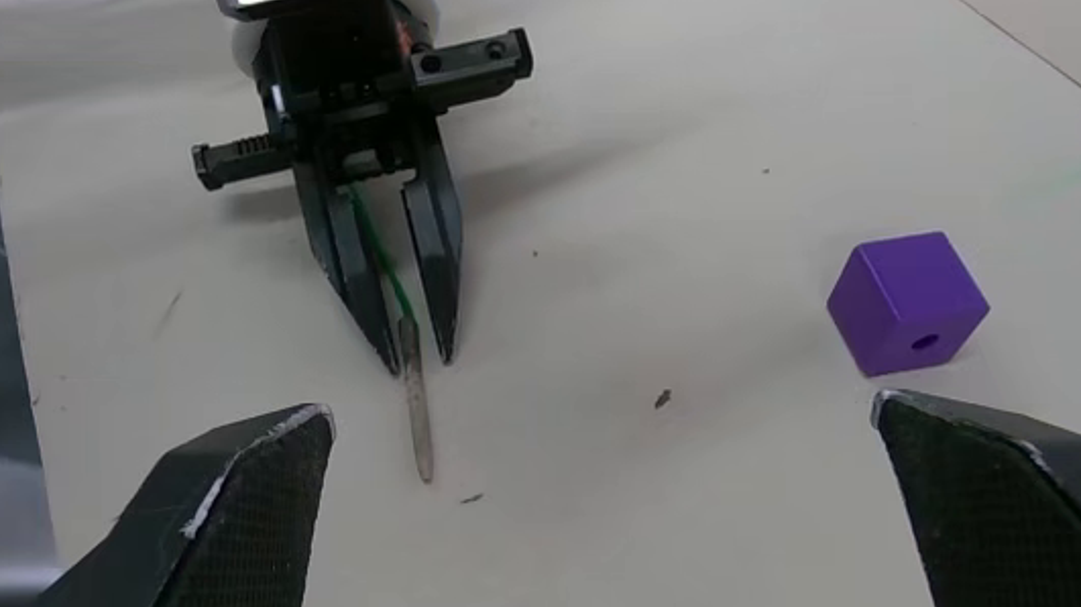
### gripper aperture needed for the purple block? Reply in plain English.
A gripper closing on the purple block needs an opening of about 3.9 cm.

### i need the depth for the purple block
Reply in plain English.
The camera depth at the purple block is 21.5 cm.

